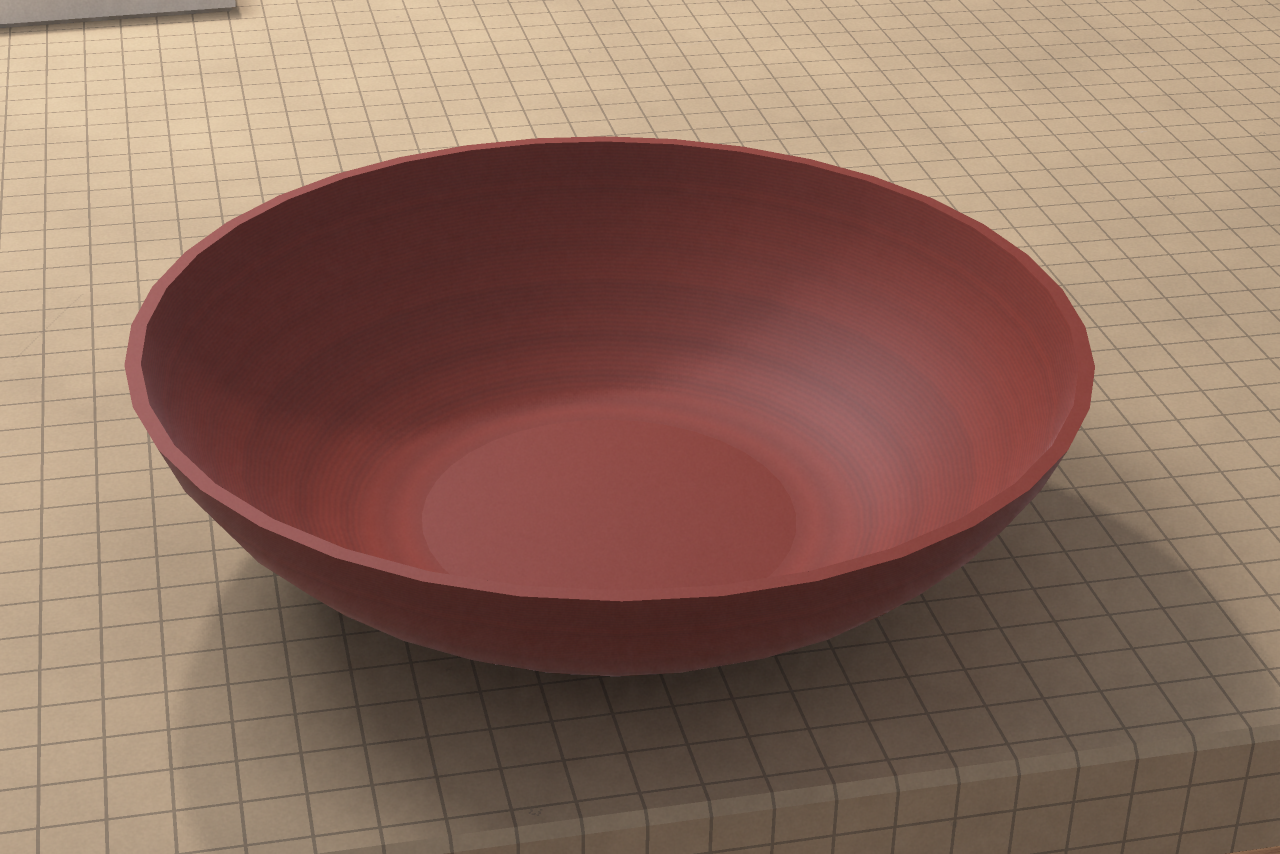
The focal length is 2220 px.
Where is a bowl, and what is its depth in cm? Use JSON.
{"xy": [609, 397], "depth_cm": 49.2}
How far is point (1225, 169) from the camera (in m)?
0.618
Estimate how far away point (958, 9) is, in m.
0.725
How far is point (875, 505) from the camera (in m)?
0.451
